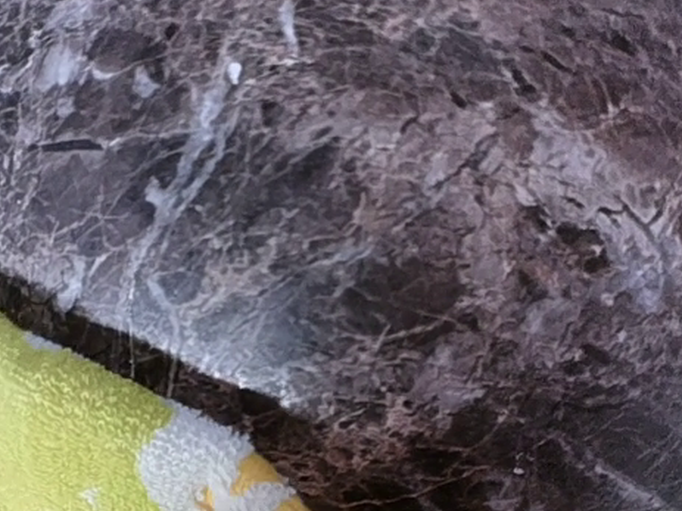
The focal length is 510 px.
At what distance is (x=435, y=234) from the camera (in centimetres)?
8.5

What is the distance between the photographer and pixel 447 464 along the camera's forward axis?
8.9 cm

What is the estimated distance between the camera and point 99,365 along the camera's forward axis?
0.10 metres

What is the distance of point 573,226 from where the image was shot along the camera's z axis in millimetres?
80

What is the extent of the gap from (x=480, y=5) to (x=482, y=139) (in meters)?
0.02

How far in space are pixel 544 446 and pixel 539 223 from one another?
41mm

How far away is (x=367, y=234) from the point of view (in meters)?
0.09

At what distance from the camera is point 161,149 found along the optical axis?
0.09 meters

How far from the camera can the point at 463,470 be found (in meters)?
0.09

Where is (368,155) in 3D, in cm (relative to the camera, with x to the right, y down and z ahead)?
(0.5, -1.7, 8.5)

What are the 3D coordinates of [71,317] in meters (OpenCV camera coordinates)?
(-0.059, 0.013, 0.100)

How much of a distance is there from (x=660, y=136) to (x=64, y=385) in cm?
12.0

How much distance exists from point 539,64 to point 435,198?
3.0 centimetres

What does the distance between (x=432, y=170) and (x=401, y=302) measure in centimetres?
2.3

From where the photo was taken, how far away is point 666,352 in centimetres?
7.9

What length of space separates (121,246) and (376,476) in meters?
0.07

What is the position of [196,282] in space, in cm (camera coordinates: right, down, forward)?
(-2.7, 0.5, 9.3)

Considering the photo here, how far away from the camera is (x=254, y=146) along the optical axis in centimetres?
8.8
